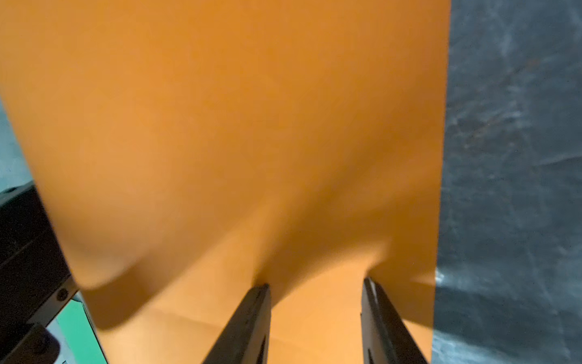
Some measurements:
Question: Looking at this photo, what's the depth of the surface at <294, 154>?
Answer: Depth: 8.6 centimeters.

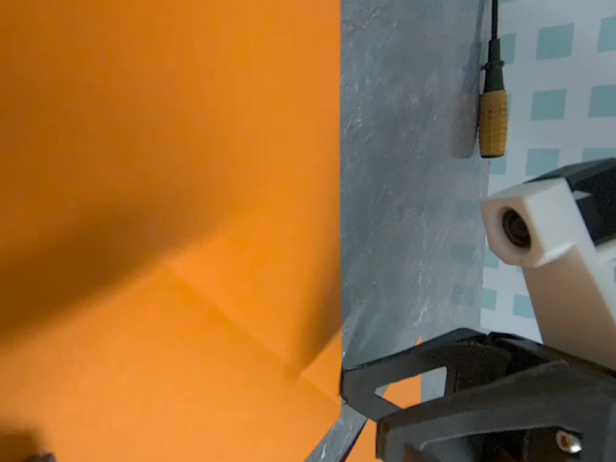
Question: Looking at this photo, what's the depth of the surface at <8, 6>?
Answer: Depth: 7.2 centimeters.

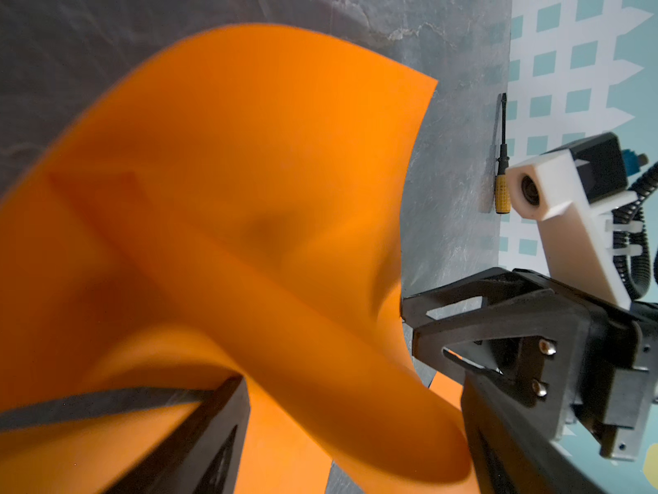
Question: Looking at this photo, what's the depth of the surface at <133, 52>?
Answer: Depth: 6.8 centimeters.

